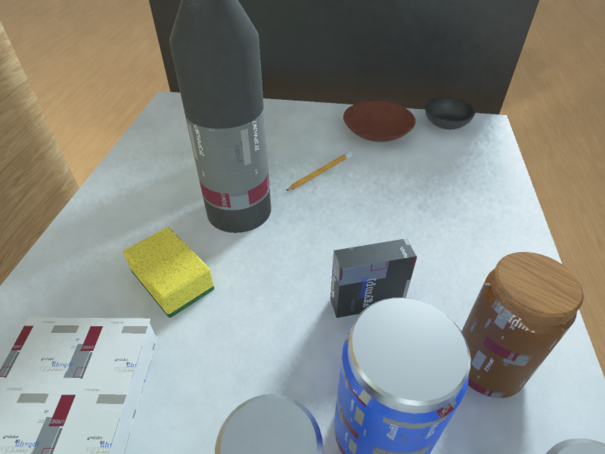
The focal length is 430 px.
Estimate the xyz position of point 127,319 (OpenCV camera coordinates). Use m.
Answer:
(-0.174, 0.092, 0.428)

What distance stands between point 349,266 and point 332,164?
0.278m

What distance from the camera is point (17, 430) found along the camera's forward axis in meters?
0.352

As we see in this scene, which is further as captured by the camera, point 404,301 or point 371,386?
point 404,301

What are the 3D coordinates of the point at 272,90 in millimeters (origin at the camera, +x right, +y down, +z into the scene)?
(-61, -280, 880)

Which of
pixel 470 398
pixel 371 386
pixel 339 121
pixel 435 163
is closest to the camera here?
pixel 371 386

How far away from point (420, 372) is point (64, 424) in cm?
29.3

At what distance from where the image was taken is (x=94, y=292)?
1.613 ft

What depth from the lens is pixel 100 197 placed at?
61.0 cm

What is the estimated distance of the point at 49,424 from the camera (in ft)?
1.165

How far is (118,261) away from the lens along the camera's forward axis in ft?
1.722

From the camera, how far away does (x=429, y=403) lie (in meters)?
0.253

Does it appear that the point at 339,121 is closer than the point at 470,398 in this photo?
No

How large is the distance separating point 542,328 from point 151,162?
57.1 cm

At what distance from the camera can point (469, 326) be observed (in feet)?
1.250

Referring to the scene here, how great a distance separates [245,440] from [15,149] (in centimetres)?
85.8

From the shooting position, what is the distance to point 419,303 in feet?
0.993
